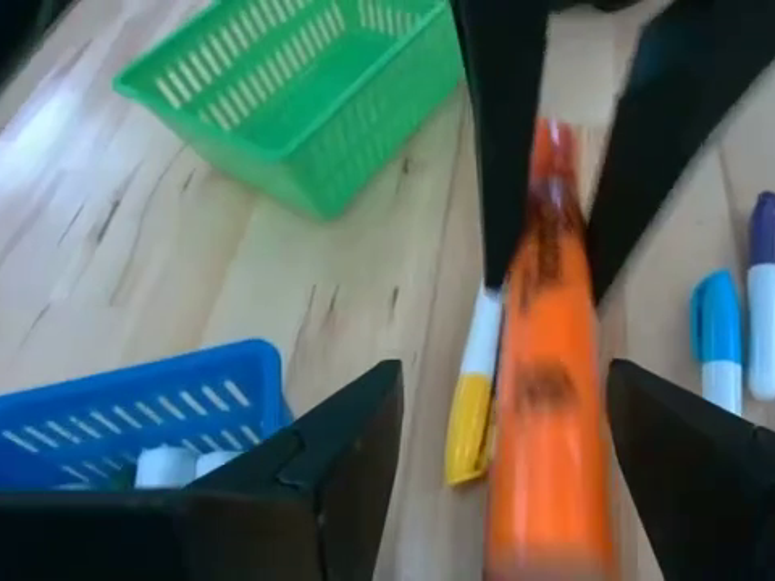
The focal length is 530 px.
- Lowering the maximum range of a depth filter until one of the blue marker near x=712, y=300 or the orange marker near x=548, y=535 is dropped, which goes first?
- The blue marker
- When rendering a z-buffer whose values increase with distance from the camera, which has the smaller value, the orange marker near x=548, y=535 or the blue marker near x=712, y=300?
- The orange marker
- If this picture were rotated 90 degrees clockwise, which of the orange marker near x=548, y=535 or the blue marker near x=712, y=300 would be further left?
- The orange marker
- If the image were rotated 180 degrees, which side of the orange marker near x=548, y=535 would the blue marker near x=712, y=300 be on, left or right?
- Left
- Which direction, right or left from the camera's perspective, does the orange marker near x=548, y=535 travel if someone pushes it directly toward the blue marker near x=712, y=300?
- Right
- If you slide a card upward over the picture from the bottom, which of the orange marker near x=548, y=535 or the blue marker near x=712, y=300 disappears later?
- The blue marker
